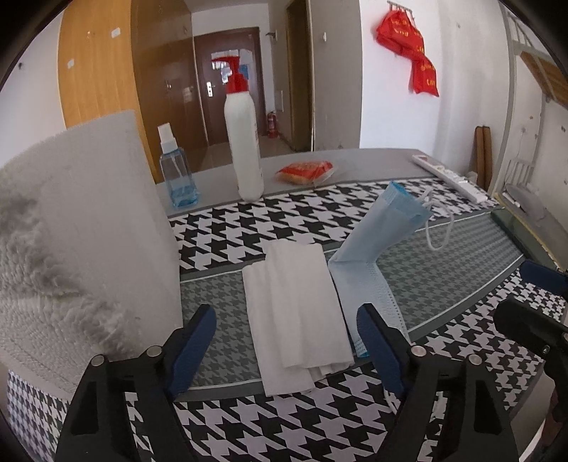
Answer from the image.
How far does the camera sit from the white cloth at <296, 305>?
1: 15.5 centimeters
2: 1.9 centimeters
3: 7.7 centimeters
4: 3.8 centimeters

1

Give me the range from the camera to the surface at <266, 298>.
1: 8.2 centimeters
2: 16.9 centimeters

2

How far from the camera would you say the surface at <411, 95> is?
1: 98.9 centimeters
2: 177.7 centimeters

1

